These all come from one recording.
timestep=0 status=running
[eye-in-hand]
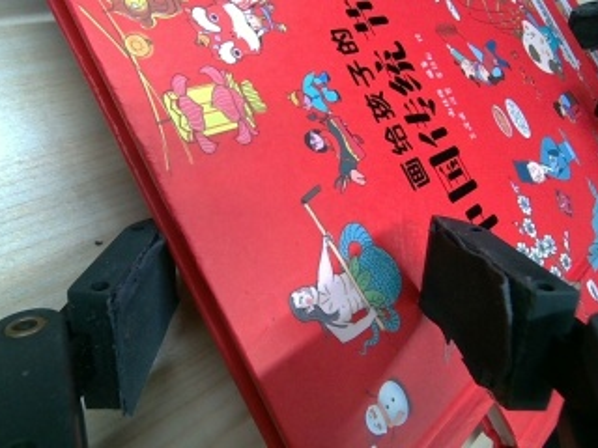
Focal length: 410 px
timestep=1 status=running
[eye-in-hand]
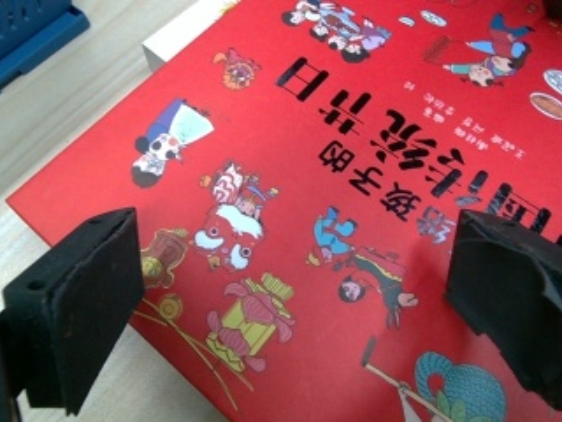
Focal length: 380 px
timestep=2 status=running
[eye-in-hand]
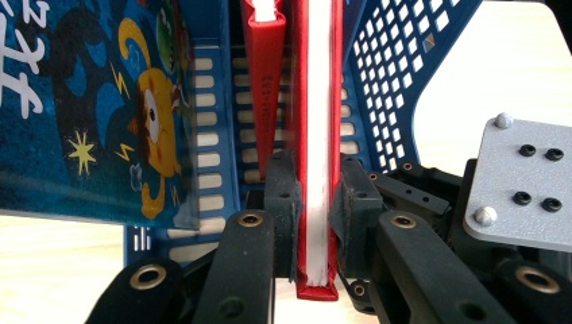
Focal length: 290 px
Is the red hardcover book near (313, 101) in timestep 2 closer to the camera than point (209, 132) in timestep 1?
Yes

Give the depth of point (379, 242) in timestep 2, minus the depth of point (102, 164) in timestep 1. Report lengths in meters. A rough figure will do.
-0.04 m

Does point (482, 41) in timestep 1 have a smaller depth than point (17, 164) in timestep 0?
No

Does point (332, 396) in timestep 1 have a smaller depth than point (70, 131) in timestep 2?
Yes

